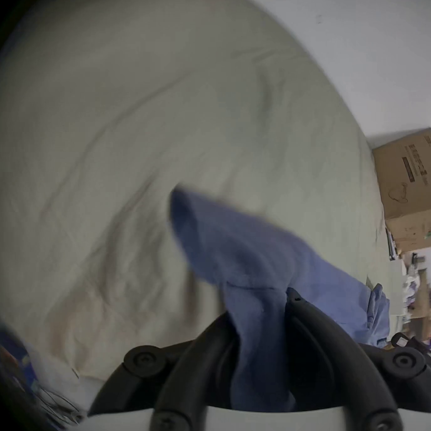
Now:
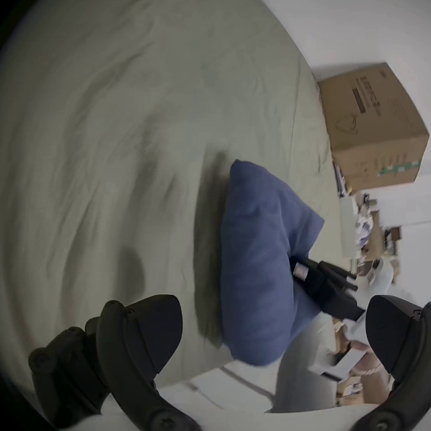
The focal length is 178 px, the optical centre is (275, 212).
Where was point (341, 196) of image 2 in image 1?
[392, 259]
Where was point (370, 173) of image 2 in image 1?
[418, 236]
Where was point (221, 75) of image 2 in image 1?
[319, 183]
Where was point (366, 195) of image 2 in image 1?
[414, 254]
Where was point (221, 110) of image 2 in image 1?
[322, 213]
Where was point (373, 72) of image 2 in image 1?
[420, 139]
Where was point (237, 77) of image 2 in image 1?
[327, 182]
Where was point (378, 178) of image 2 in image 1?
[425, 240]
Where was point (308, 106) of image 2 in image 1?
[367, 183]
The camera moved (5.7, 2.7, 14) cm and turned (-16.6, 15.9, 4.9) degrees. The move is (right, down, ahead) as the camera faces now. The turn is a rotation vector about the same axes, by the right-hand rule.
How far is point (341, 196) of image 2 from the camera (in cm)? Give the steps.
Match in image 1: (392, 259)
Lens distortion: too large to triangulate
Depth ~ 78.9 cm
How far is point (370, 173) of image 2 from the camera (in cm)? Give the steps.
Match in image 1: (418, 236)
Lens distortion: too large to triangulate
Depth ~ 93.4 cm
